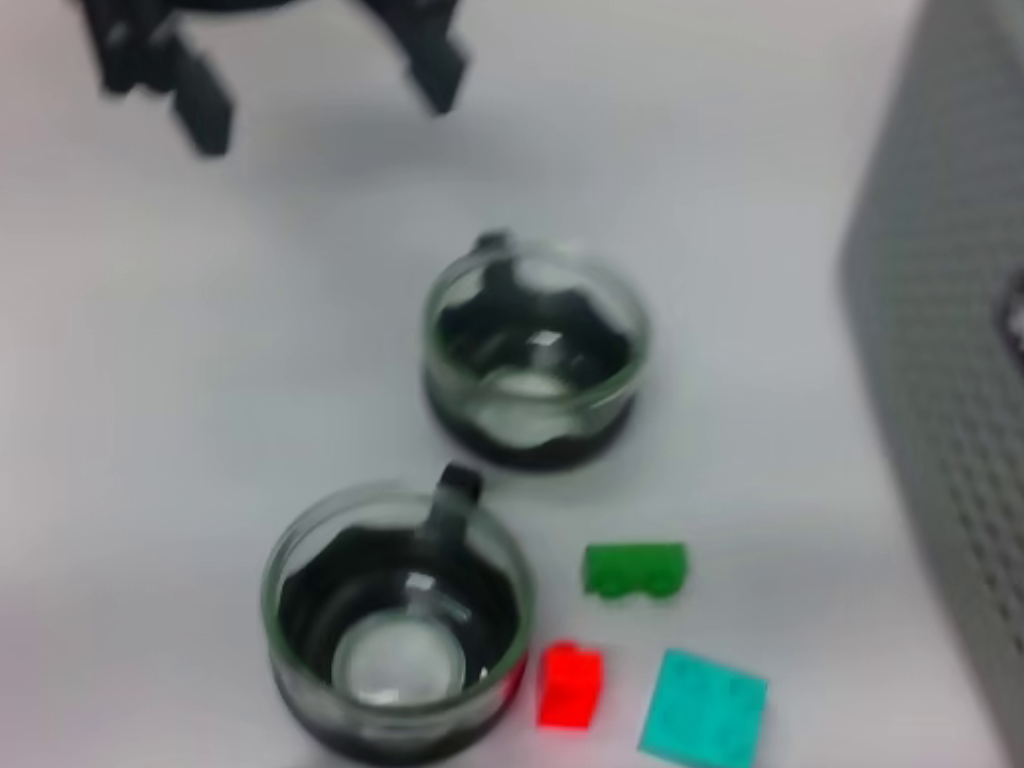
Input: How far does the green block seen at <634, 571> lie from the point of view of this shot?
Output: 370 mm.
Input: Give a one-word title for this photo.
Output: Tabletop
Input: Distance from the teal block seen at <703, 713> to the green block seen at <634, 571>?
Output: 47 mm.
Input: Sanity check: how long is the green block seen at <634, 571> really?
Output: 33 mm.
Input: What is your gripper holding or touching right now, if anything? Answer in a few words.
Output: Nothing, it's empty
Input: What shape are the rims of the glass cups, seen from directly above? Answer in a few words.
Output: Round, like circles
